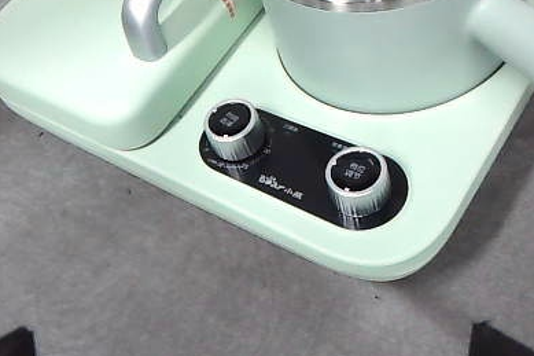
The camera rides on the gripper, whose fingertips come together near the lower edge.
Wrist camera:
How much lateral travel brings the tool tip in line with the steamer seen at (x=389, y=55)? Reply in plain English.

The arm's lateral step to align the jaws with the steamer seen at (x=389, y=55) is 7 centimeters right.

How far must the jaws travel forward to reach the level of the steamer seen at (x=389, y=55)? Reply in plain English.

Depth-wise, along the approach, the steamer seen at (x=389, y=55) lies in front of the fingers by 22 centimeters.

